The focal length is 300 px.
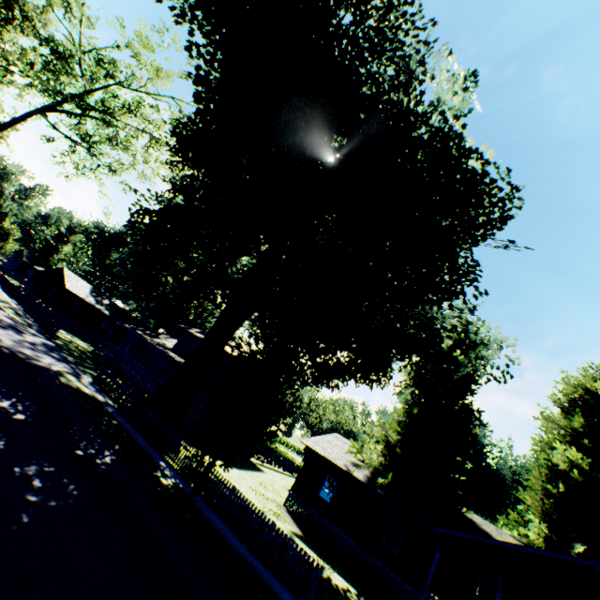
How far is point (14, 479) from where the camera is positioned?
25.2ft

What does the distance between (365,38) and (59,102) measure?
76.3ft

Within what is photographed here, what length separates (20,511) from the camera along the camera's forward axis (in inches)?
269

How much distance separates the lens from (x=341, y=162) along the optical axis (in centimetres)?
1593

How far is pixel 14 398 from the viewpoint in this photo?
1192cm

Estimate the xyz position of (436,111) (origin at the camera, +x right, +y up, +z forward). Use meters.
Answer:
(7.20, 9.97, 15.84)

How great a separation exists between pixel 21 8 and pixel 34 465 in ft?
91.0

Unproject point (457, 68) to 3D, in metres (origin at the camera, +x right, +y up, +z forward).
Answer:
(8.03, 11.75, 15.25)

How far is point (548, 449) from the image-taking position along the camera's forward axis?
2927 centimetres

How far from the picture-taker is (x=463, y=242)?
16.0m

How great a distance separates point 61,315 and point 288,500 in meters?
36.4

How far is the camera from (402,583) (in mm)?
17703

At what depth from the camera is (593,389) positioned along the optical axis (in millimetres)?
27453

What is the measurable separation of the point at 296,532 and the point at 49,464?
584 inches

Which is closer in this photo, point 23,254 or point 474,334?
point 474,334

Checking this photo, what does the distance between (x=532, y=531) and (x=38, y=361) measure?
3907cm

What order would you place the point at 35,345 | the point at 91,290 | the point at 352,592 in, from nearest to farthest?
the point at 352,592
the point at 35,345
the point at 91,290

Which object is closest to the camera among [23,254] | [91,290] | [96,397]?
[96,397]

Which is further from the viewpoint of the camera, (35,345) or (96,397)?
(35,345)

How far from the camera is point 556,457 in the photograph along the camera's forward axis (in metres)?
26.5

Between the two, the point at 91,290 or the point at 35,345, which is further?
the point at 91,290

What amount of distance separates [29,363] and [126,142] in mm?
21907

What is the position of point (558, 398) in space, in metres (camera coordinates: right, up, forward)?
(26.53, -10.16, 30.81)
